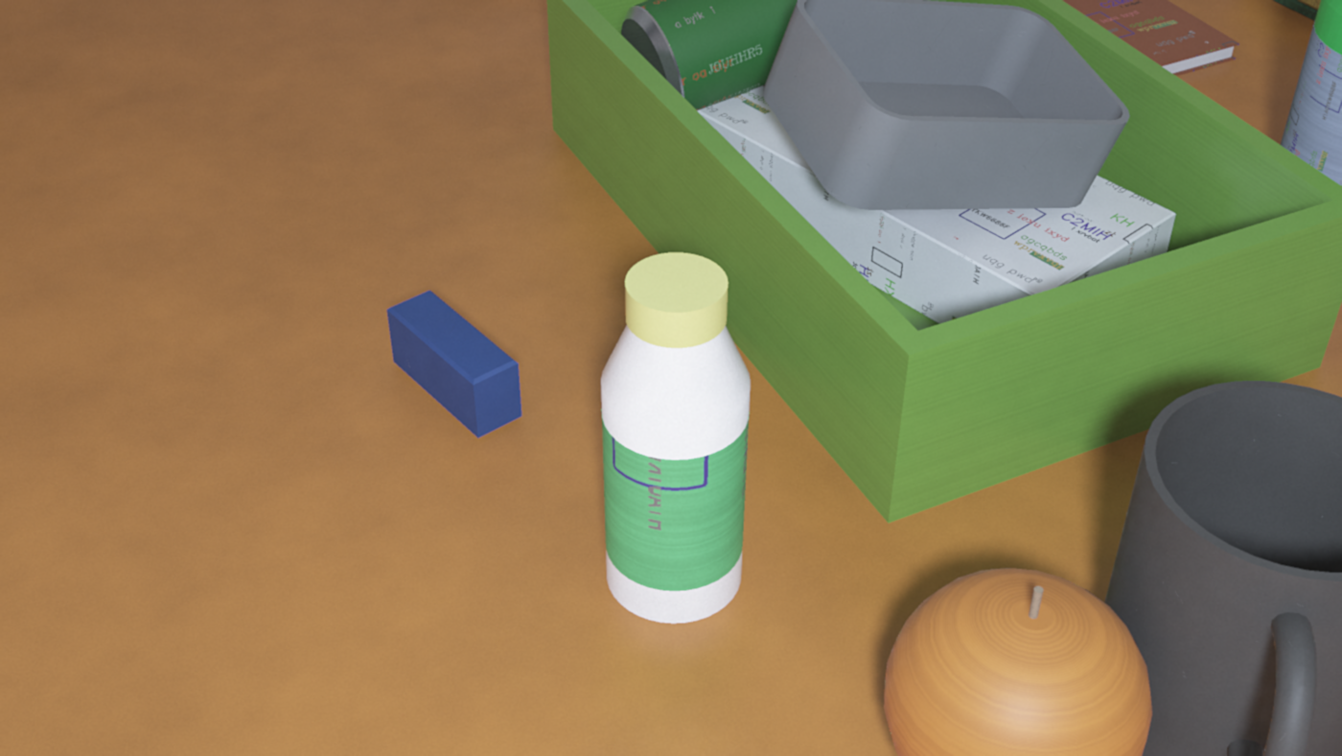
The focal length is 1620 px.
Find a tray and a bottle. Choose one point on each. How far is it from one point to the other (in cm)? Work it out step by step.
Tray: at (944, 81), depth ≈ 68.6 cm
Bottle: at (675, 443), depth ≈ 48.1 cm
Difference across the image ≈ 18.5 cm
Depth difference = 68.6 − 48.1 = 20.5 cm
Straight-line distance = √(difference across the image² + depth difference²) = √(18.5² + 20.5²) = 27.6 cm
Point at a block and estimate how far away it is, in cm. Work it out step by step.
Location: (455, 363)
Edge pixels: (394, 306), (517, 417)
Size in the image = √((517 − 394)² + (417 − 306)²) = 166 px
Physical size ≈ 6.5 cm
Depth = focal length × physical size / size in the image = 1620 × 6.5 / 166 = 63.4 cm
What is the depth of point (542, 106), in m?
0.793
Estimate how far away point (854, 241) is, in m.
0.669
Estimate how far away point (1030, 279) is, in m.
0.612
